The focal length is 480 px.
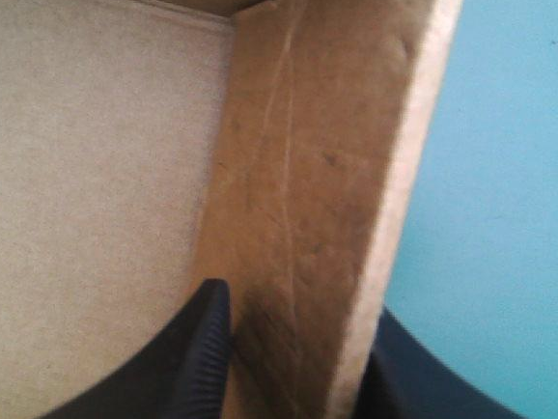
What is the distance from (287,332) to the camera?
0.10 m

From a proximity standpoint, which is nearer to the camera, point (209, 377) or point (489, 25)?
point (209, 377)

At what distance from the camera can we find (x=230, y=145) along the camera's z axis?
0.15 meters

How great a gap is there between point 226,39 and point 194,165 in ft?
0.15

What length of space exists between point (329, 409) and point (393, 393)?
0.055 ft

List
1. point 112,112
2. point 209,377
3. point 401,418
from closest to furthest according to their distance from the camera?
1. point 401,418
2. point 209,377
3. point 112,112

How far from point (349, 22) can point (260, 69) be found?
0.05 meters

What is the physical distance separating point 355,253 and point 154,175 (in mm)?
108

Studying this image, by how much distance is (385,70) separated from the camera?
7.8 cm

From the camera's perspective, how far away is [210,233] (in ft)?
0.53

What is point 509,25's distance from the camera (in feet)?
0.57

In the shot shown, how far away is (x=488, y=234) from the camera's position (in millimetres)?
182

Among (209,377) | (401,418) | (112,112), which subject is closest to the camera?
(401,418)

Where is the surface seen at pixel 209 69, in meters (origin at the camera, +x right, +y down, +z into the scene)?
(-0.024, -0.049, 0.164)

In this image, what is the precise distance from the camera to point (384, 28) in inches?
3.10

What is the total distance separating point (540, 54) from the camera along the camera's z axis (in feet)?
0.57

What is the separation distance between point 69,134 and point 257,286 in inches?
3.79

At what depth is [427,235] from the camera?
18.3 centimetres

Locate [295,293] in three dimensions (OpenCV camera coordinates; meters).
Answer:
(0.004, 0.018, 0.100)

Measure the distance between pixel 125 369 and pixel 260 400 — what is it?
43 mm

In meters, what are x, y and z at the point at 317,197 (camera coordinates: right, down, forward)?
(0.008, -0.002, 0.095)

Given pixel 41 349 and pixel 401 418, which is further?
pixel 41 349
